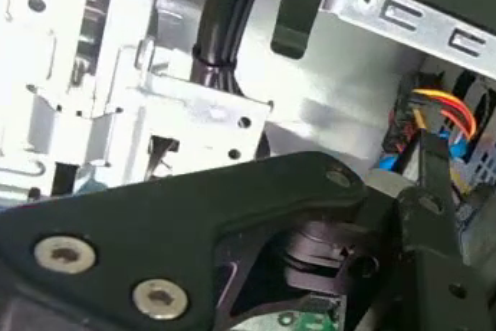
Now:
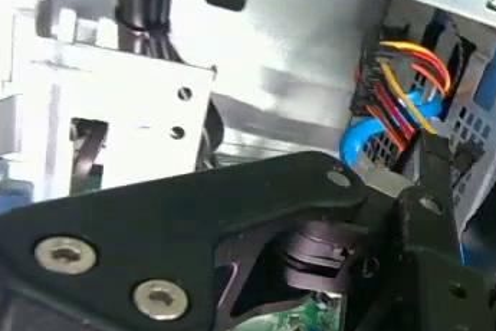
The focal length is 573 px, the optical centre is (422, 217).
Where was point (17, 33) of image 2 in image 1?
[120, 64]
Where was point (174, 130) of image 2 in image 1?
[232, 151]
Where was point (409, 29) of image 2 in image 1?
[442, 77]
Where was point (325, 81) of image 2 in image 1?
[362, 118]
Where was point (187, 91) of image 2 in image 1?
[246, 120]
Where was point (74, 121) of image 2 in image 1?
[152, 138]
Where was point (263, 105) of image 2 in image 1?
[304, 135]
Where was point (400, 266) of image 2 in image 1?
on the gripper
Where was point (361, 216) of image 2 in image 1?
on the gripper
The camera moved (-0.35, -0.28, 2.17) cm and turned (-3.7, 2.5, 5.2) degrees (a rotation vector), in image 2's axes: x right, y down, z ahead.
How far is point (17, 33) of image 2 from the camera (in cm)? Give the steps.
In image 1: (120, 64)
Lens distortion: too large to triangulate
Estimated depth ≈ 11.5 cm
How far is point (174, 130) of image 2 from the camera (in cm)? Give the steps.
In image 1: (232, 151)
Lens distortion: small
With the camera's turn undone = (232, 151) rotated by (3.7, -2.5, -5.2) degrees = (195, 131)
Parallax in x = 195 - 174 = 21 px
Pixels from centre = 195 - 422 = -227 px
Depth = (focal length * move right - pixels from centre * move ahead) / parallax = (573 * (-0.35) - (-227) * 2.17) / 21 = (-200.55 - (-492.59)) / 21 = 292.04 / 21 = 13.9 cm
